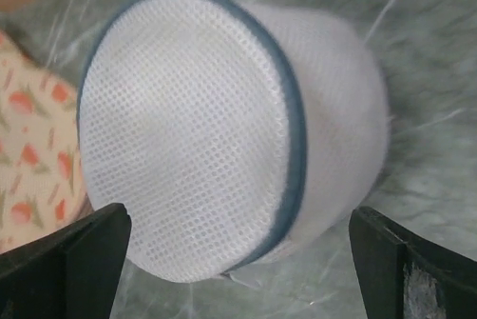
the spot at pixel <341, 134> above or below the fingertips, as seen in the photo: Above.
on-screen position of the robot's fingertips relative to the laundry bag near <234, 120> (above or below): Below.
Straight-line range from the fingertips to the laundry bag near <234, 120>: 3in.
